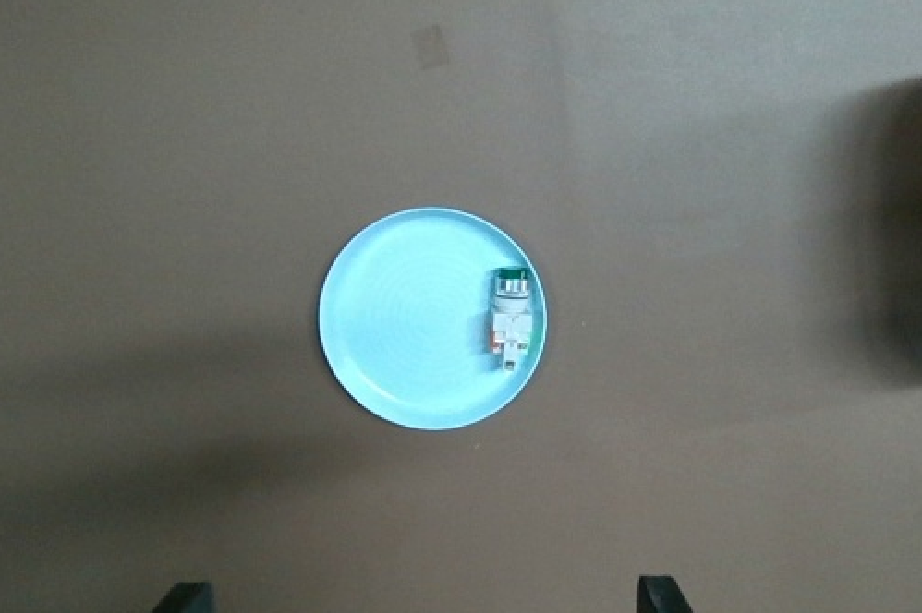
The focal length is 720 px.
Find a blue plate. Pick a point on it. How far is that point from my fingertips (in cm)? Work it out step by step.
Where the fingertips would meet: at (430, 595), depth ~ 16.4 cm
Blue plate: at (403, 320), depth ~ 59.8 cm
Ahead = object depth - fingertip depth = 59.8 - 16.4 = 43.4 cm
Right of the fingertips ~ -4.9 cm
Down from the fingertips ~ -6.6 cm
Straight-line distance = sqrt(ahead**2 + right**2 + down**2) = sqrt(43.4**2 + (-4.9)**2 + (-6.6)**2) = 44.2 cm
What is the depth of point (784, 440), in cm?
62.6
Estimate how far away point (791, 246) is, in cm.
58.9
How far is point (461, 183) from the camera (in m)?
0.58
